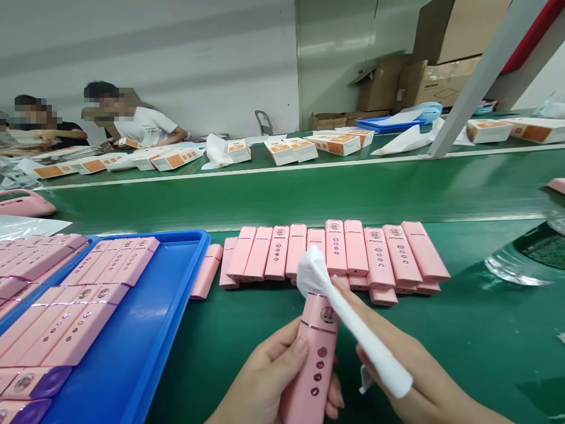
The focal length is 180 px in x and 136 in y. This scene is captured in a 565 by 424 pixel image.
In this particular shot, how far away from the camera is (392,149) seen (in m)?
0.71

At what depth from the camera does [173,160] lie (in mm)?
807

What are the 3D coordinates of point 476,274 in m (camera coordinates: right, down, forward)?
(0.297, 0.128, 0.306)

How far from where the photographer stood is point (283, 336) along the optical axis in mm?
180

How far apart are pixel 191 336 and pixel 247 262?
0.15 metres

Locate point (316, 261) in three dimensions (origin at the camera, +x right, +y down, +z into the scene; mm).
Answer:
(36, 72, 203)

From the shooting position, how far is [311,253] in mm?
216

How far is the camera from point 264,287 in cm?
29.7

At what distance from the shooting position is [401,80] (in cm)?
210.2

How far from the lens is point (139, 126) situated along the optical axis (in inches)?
57.20

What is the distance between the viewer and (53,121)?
1.13 m

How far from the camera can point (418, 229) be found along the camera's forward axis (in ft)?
1.04

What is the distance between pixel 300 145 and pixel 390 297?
697 mm

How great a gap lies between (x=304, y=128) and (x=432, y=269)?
332.0cm

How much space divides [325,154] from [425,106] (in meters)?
0.84

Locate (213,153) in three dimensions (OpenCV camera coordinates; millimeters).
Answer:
(-316, -354, 820)
